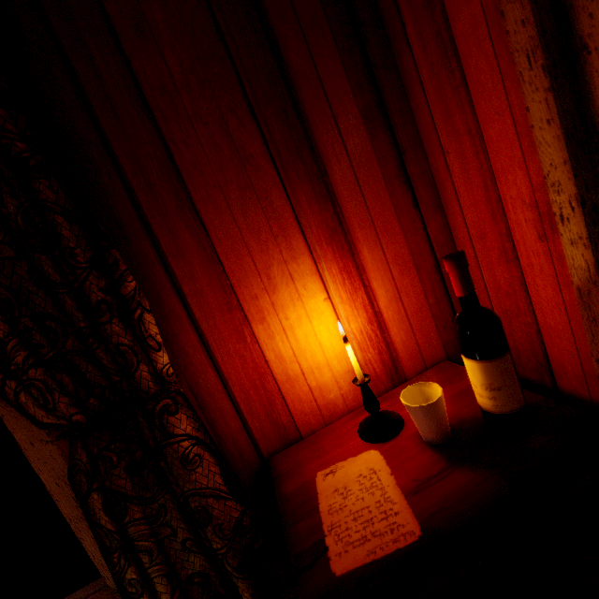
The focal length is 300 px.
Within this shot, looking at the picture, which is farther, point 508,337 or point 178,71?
point 508,337

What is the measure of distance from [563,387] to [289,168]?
46.7 inches

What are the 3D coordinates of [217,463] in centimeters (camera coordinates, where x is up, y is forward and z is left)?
(-49, 90, 25)

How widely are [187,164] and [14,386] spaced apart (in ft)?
2.50

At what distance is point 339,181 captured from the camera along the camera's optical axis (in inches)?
41.8

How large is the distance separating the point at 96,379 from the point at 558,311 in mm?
1353

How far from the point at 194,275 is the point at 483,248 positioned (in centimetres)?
101

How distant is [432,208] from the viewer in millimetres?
1155

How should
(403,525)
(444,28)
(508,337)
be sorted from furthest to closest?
(508,337), (444,28), (403,525)

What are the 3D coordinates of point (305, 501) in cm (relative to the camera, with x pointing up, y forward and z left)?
(-55, 81, -2)

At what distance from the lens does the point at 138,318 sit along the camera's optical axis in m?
0.80

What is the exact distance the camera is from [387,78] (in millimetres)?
1078

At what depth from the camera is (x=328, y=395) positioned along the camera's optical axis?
3.64 feet

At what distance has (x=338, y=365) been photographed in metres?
1.11

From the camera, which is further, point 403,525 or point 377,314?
point 377,314

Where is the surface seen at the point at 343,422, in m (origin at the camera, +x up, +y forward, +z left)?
(-0.44, 1.08, -0.16)

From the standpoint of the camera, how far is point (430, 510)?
65 centimetres

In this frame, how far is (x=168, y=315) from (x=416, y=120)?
1.12 metres

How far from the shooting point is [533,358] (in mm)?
1079

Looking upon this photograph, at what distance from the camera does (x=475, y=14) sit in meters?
0.78

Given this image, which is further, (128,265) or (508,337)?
(508,337)

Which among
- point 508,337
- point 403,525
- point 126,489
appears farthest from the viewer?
point 508,337

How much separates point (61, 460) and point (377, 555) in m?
0.90
